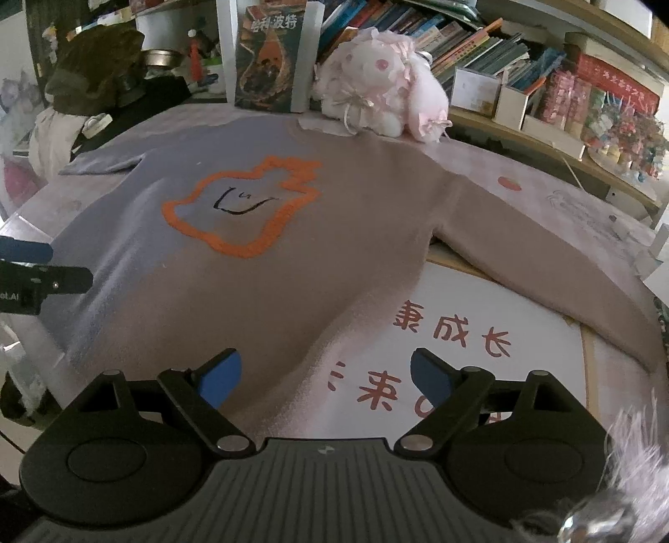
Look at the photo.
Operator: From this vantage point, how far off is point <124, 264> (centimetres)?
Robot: 24.0cm from the camera.
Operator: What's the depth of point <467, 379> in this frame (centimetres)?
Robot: Maybe 8.1cm.
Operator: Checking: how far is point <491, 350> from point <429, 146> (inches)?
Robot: About 13.5in.
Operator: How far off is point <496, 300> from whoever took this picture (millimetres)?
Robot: Estimated at 230mm.
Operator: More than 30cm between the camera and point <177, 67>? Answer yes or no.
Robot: yes
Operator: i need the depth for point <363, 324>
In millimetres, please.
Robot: Depth: 203mm.
